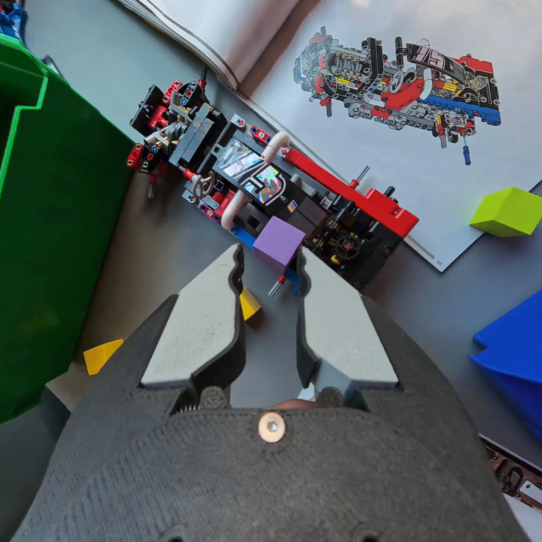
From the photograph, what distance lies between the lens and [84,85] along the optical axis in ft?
0.801

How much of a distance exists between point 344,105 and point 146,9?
0.641 ft

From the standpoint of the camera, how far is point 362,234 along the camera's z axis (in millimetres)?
161

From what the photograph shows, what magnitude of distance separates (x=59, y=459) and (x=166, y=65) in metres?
0.309

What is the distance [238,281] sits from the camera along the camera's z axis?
0.380 ft

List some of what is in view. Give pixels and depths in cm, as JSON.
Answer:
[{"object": "purple cube", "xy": [277, 243], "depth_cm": 14.4}, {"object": "grey table", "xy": [164, 249], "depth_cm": 23.8}, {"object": "yellow cube", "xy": [249, 303], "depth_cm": 20.1}, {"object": "blue bin", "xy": [513, 352], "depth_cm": 14.7}, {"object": "green bin", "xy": [58, 205], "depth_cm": 17.9}]

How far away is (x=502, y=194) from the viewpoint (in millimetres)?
163

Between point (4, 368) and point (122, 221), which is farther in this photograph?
point (122, 221)

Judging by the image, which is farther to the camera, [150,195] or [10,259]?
[150,195]

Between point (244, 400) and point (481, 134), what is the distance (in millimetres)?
312

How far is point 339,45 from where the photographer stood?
193 millimetres

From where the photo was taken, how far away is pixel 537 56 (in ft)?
0.564

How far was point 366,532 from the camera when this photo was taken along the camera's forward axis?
1.46 inches

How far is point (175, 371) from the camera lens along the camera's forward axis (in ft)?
0.214

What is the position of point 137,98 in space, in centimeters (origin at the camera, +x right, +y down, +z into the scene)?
(-13.8, -17.8, 23.5)

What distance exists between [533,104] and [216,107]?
260 mm

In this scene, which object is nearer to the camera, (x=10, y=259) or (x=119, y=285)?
(x=10, y=259)

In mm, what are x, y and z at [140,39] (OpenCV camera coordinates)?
(-132, -234, 230)
